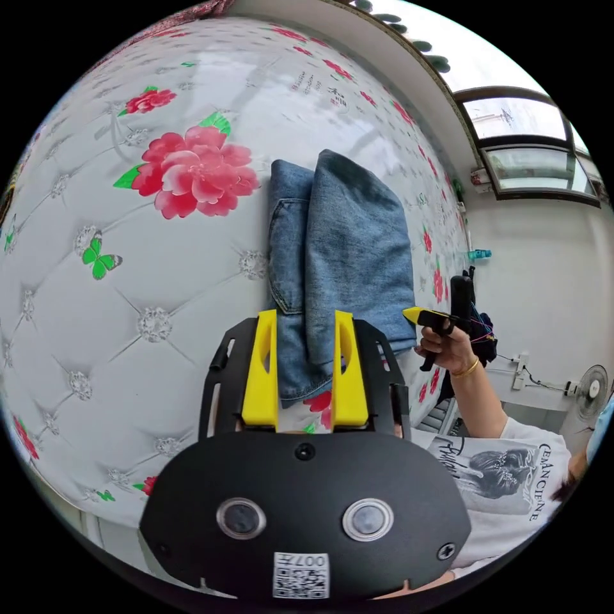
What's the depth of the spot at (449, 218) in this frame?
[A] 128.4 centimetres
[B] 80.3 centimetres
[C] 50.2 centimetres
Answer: [B] 80.3 centimetres
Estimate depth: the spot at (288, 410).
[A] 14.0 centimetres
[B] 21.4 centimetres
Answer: [B] 21.4 centimetres
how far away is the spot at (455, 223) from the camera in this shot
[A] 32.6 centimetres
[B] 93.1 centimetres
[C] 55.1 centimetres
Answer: [B] 93.1 centimetres
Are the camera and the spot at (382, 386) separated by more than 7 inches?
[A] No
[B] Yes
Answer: [A] No
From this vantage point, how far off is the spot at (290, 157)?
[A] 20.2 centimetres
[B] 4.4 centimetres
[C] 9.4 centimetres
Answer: [A] 20.2 centimetres
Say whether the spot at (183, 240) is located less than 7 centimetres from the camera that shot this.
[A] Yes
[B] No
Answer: [B] No
